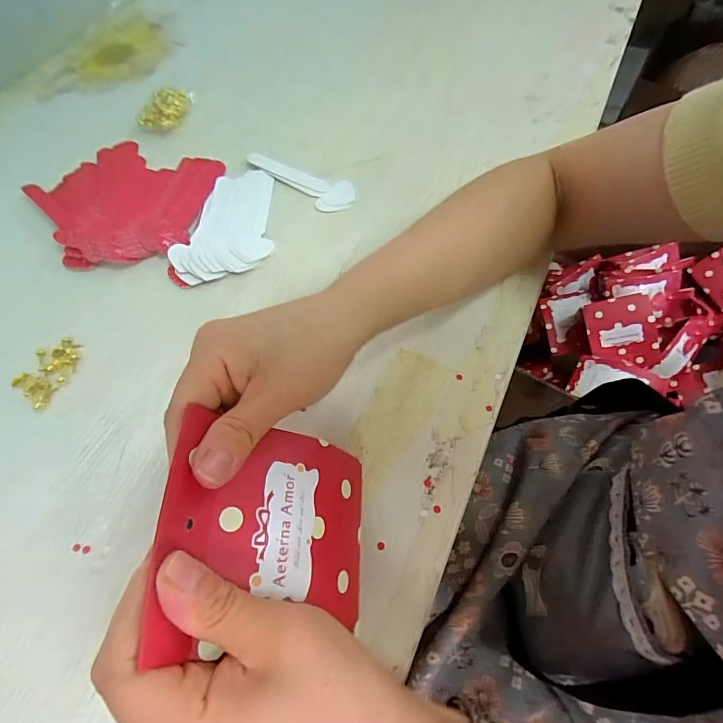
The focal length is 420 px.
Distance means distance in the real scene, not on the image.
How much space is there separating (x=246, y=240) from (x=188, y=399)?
0.239m

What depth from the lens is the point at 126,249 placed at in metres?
0.376

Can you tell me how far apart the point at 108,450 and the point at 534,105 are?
0.534 m

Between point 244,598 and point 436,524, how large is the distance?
14.2 cm

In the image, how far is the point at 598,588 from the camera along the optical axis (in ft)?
0.998

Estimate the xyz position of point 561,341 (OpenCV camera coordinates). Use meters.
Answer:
(0.359, -0.037, 0.750)

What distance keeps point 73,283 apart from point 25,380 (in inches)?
3.82

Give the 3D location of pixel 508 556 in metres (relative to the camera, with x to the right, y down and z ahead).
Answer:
(0.125, 0.167, 0.356)

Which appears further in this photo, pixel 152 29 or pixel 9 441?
pixel 152 29

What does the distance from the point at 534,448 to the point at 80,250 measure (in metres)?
0.457

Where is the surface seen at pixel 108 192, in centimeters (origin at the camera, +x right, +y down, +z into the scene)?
(-25.0, -16.7, 41.4)

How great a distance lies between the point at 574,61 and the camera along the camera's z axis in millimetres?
554

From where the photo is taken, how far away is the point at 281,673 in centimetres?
14.9

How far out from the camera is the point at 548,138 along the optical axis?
1.474 feet

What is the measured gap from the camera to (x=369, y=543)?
10.38 inches

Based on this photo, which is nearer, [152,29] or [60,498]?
[60,498]

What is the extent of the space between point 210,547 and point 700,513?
10.41 inches

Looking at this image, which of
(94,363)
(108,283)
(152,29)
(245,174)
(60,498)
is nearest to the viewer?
(60,498)

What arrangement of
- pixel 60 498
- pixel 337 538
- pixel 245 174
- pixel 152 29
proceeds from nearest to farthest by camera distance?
pixel 337 538 → pixel 60 498 → pixel 245 174 → pixel 152 29

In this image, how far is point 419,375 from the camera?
0.318 m

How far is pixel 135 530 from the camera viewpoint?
274mm

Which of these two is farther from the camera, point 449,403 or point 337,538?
point 449,403

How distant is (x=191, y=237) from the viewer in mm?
387
